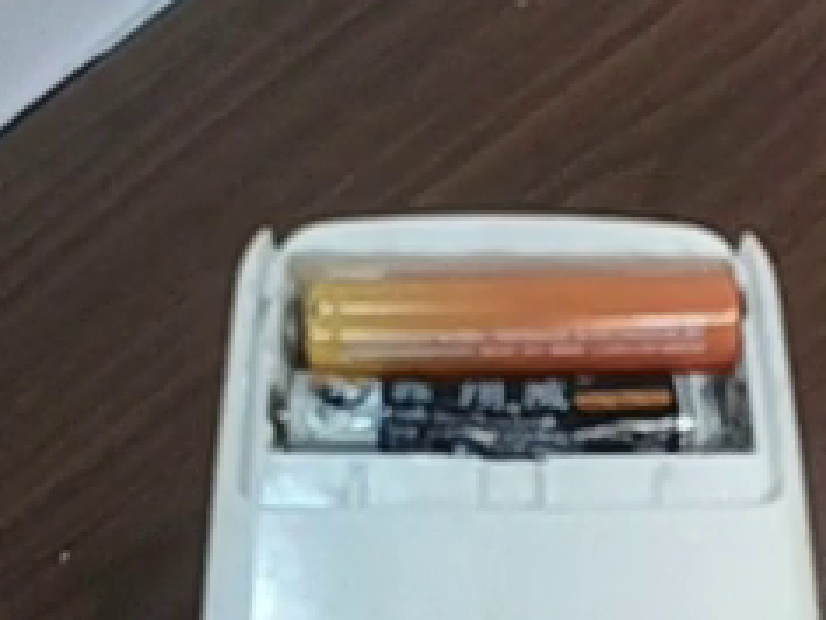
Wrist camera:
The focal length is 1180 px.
Suppose the image is rotated so its right edge becomes the top edge. Would the dark battery @ [516, 418] be above or below the orange battery @ [670, 317]? Below.
If the picture were rotated 90 degrees to the right, would the dark battery @ [516, 418] sit below or above the orange battery @ [670, 317]? Above.
